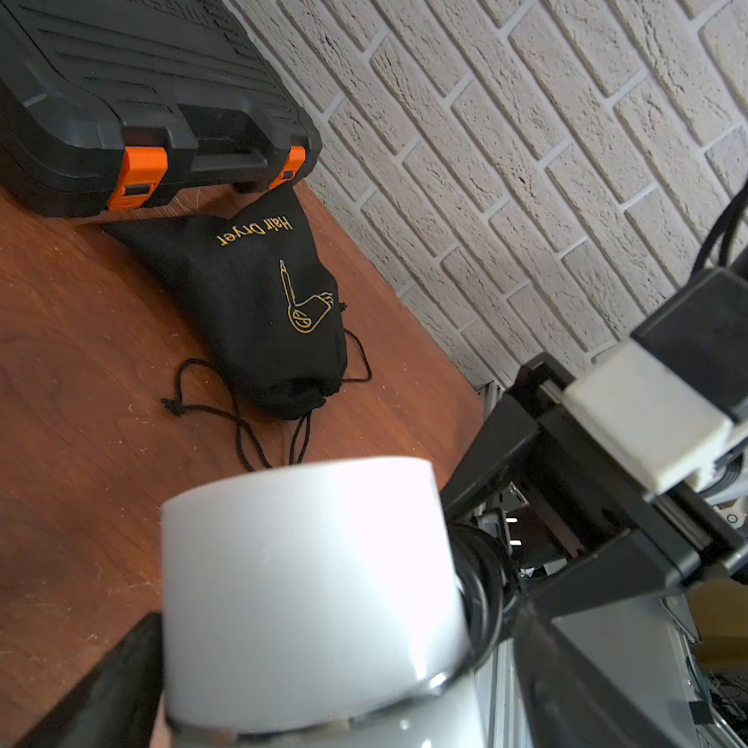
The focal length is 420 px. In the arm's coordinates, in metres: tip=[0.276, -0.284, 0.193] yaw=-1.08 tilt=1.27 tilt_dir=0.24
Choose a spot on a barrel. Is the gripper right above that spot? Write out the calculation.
Barrel: pixel (300, 583)
Going straight down, the gripper lands at: (346, 623)
Gap right in the image ≈ -0.027 m
Gap up in the image ≈ -0.002 m
Image right, in the arm's axes = (cos(yaw), sin(yaw)) = (cos(-1.08), sin(-1.08)) = (0.471, -0.882)
Image up, in the arm's axes = (-sin(yaw), cos(yaw)) = (0.882, 0.471)
Move = gap right × image right + gap up × image up = -0.027 × (0.471, -0.882) + (-0.002) × (0.882, 0.471) = (-0.014, 0.023) m
Goal = tip + move = (0.276, -0.284) + (-0.014, 0.023) = (0.262, -0.261) m
Length of the move = √((-0.014)² + 0.023²) = 0.027 m
Lined up (within 0.02 m)? 0.027 ≥ 0.02, so no
